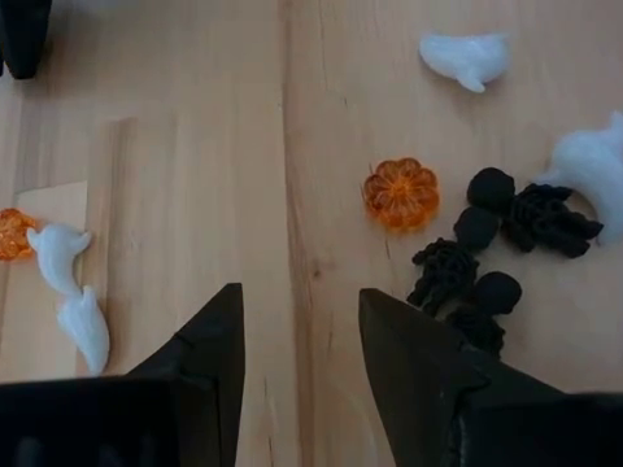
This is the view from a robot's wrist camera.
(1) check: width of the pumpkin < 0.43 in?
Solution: no
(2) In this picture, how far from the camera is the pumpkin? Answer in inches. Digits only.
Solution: 5.1
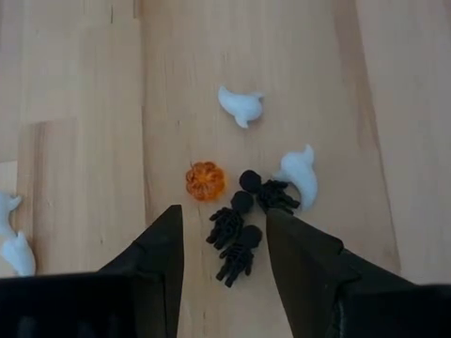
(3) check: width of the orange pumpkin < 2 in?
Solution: yes
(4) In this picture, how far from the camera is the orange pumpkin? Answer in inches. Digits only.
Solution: 6.8
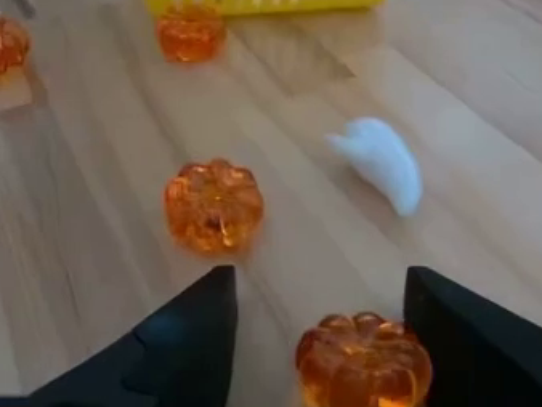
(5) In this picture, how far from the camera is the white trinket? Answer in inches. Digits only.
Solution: 5.1
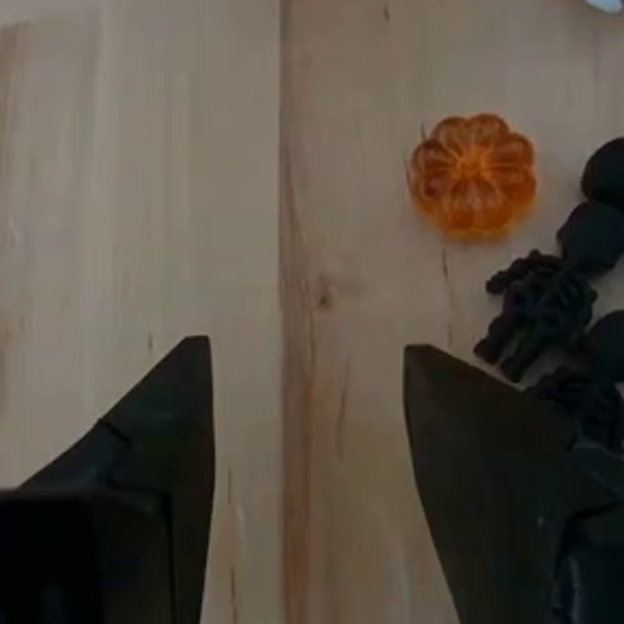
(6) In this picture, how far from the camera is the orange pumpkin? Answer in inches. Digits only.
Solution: 5.1
